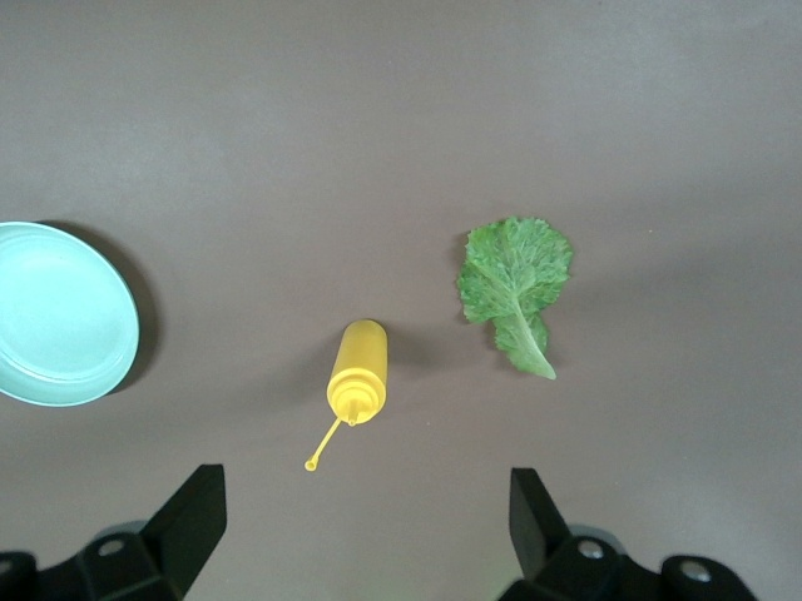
Which way, left or right in the camera's view, would the green lettuce leaf at (514, 274) move if kicked on the side turned away from the yellow squeeze bottle at (357, 385)?
Left.

If the picture were reflected across its vertical centre line, is the green lettuce leaf at (514, 274) then to the right or left of the yellow squeeze bottle at (357, 385)?
Left.

